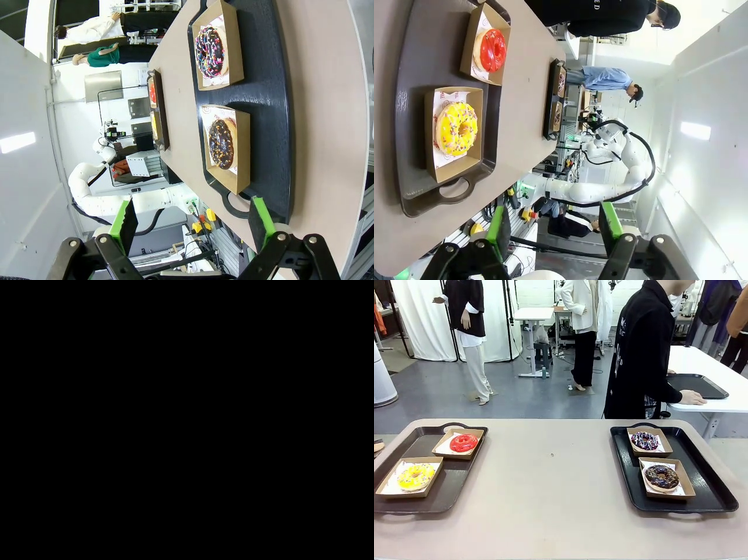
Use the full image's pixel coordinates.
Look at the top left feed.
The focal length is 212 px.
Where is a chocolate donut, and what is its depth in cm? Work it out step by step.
Pixel: (221, 144)
Endpoints: (221, 119), (221, 168)
Apparent size = 168 − 119 = 49 px
True size ≈ 9.2 cm
Distance = focal length × true size / apparent size = 212 × 9.2 / 49 = 39.8 cm
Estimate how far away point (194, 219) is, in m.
1.15
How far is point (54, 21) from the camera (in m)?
3.23
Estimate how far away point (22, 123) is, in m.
2.33
